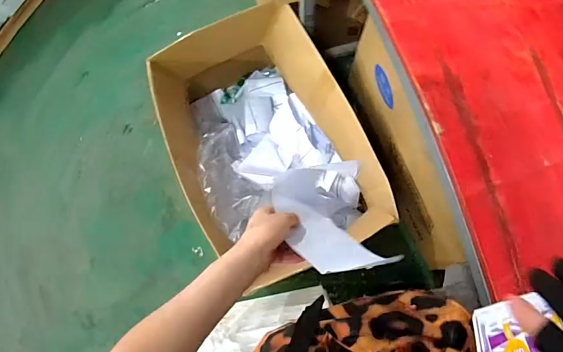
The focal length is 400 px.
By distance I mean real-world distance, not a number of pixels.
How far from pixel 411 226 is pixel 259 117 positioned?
0.591 metres

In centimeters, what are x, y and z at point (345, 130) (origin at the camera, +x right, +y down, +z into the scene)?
(15.6, -11.6, 99.5)

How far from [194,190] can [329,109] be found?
1.286ft

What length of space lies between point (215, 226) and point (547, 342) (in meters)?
0.819

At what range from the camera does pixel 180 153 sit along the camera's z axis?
983 mm

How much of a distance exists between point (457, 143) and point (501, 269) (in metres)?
0.145

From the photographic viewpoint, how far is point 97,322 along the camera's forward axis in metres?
1.289

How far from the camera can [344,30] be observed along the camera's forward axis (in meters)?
1.215

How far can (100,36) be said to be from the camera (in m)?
1.500

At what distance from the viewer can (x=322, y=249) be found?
500mm

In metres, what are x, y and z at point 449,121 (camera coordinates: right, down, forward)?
(0.177, -0.065, 0.402)

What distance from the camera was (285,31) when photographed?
3.391 feet

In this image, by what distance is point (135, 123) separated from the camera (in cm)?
144.1

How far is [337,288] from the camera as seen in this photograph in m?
1.301

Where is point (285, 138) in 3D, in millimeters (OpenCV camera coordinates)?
(11, -110, 1177)

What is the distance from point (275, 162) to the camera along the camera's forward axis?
1183mm
